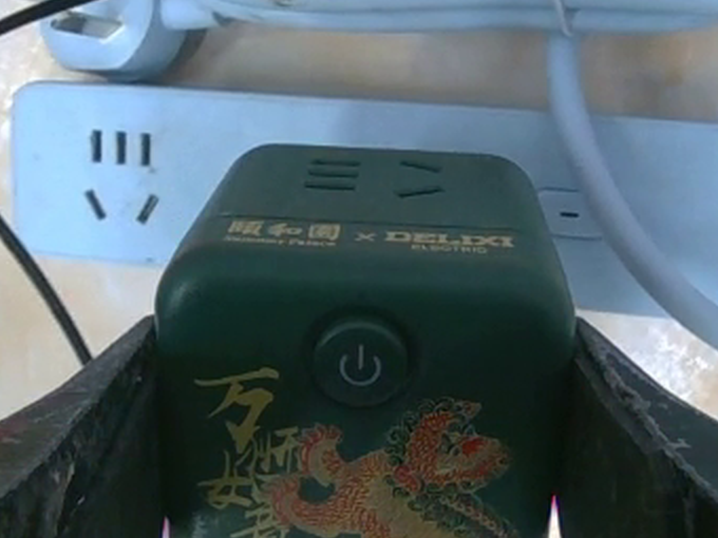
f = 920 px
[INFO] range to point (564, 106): 18.8 cm
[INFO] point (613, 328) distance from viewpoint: 23.0 cm
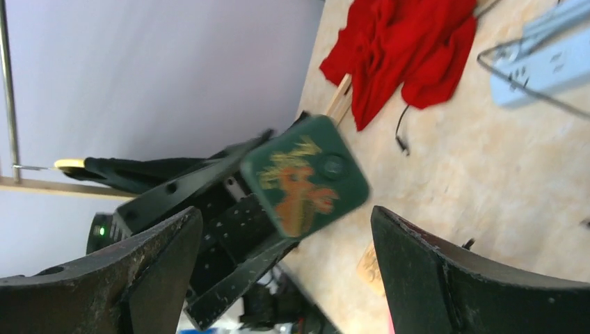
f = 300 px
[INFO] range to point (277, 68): 84.2 cm
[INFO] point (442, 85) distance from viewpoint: 43.2 cm
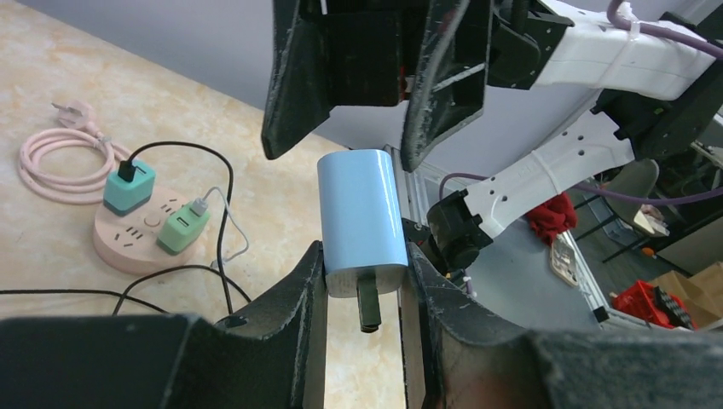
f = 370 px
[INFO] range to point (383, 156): 12.8 cm
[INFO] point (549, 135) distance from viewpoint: 79.3 cm
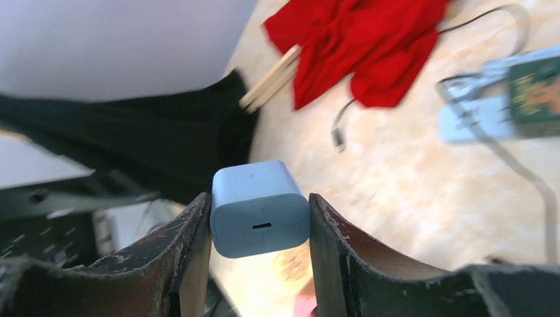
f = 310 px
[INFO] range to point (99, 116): 36.3 cm
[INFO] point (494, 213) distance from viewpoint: 34.0 cm
